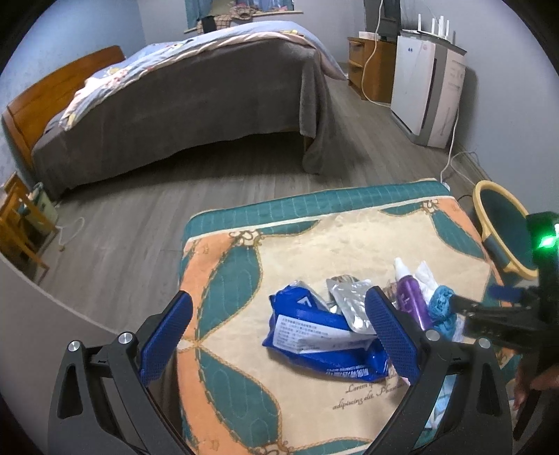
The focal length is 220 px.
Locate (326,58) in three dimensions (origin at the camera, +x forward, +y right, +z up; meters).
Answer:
(0.540, 0.157, 0.581)

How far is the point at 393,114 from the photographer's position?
3.456 ft

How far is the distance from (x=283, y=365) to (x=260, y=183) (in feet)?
2.090

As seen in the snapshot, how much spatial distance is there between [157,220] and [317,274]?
0.656 metres

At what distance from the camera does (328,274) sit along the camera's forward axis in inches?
10.95

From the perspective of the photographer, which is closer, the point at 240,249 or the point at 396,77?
the point at 240,249

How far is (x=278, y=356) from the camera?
216 millimetres

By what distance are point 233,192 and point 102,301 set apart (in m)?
0.611

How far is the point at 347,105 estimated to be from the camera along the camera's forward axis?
1.216m

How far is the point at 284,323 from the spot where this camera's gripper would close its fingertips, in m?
0.084

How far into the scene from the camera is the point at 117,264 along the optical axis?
590 millimetres

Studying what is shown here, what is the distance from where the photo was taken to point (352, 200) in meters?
0.337

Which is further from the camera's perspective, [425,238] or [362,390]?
[425,238]

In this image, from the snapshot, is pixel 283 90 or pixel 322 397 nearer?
pixel 322 397

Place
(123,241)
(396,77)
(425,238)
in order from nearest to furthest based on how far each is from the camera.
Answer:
(425,238), (123,241), (396,77)

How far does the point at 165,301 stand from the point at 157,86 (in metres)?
0.737

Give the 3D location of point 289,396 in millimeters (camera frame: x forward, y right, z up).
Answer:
(185, 10, -181)

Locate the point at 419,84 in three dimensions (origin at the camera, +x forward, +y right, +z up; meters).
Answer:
(0.686, 0.668, 0.698)

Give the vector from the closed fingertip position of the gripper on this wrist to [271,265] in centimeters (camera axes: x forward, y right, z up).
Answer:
(16.1, -1.2, -1.2)

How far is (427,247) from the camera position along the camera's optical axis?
0.916 feet

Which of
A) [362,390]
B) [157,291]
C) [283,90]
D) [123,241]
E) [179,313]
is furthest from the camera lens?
[123,241]

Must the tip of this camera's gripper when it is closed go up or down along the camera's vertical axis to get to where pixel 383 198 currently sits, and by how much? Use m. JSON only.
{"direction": "up", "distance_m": 0.089}

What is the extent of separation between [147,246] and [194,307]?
0.502 metres

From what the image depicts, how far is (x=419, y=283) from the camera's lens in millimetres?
244

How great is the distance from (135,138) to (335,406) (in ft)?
3.439

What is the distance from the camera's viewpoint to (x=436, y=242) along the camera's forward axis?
0.280 meters

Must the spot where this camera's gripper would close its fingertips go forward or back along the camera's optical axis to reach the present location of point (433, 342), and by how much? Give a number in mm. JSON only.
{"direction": "back", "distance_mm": 74}
